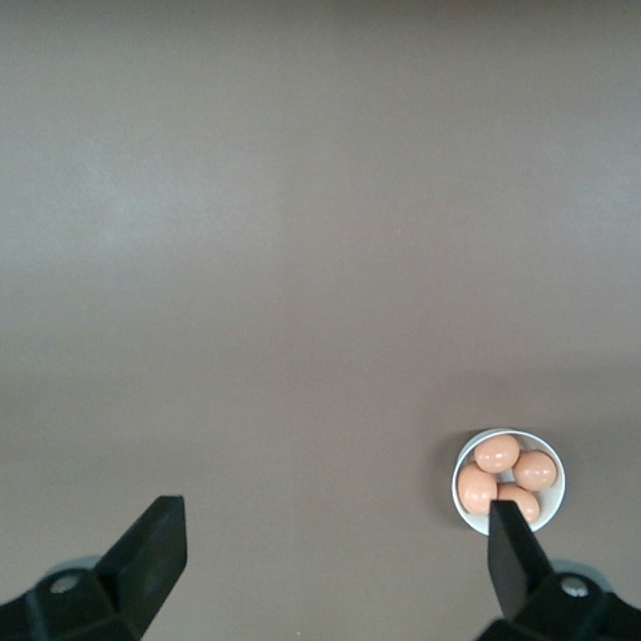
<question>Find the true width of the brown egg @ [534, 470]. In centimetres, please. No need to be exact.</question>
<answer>4 centimetres wide.</answer>
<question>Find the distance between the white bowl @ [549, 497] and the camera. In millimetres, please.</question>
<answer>Looks like 541 millimetres.</answer>
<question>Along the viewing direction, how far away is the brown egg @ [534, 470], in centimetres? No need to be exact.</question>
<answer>Close to 53 centimetres.</answer>
